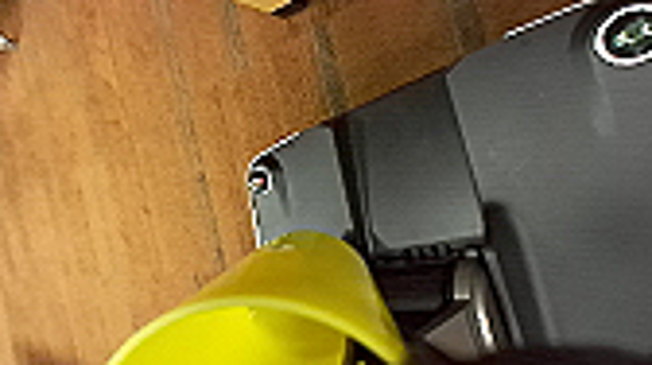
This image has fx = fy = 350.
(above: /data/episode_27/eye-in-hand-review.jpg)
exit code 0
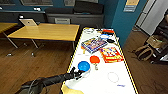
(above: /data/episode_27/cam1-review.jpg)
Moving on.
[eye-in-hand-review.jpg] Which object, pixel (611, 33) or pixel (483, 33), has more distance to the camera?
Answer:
Pixel (483, 33)
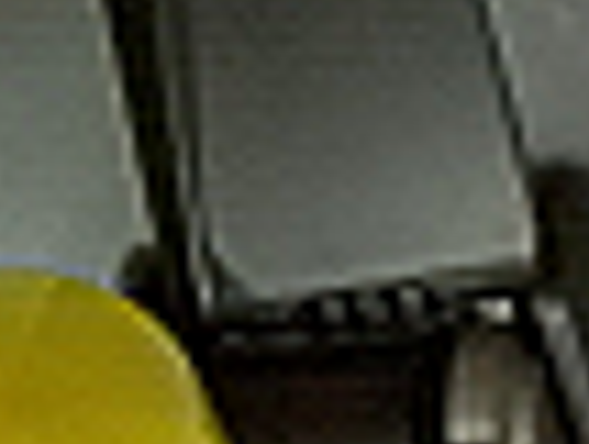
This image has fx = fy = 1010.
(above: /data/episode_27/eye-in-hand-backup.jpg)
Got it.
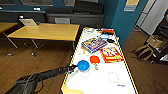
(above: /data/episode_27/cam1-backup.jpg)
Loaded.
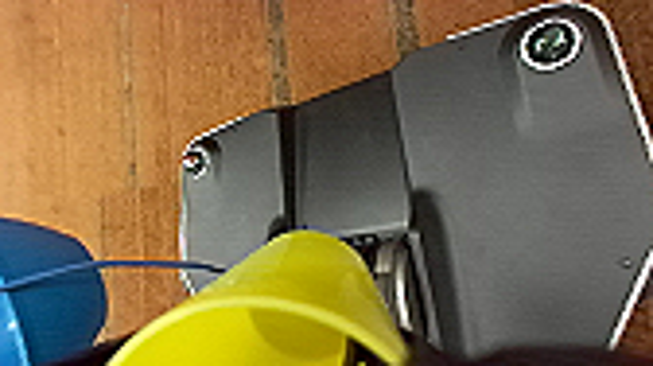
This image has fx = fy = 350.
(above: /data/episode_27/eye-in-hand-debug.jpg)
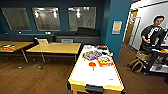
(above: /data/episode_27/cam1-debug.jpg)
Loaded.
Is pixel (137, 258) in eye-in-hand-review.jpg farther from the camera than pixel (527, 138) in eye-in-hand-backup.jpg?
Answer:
Yes
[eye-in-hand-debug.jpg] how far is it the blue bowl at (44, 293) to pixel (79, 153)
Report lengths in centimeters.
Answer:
Approximately 129.7 cm
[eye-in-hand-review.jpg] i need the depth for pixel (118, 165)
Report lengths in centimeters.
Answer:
Approximately 158.3 cm
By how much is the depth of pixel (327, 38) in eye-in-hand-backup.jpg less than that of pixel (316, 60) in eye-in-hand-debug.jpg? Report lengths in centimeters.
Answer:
31.4 cm
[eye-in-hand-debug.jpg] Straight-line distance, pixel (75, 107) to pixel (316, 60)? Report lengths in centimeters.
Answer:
Approximately 104.9 cm
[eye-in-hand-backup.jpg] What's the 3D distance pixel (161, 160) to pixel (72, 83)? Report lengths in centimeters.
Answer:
Approximately 6.7 cm
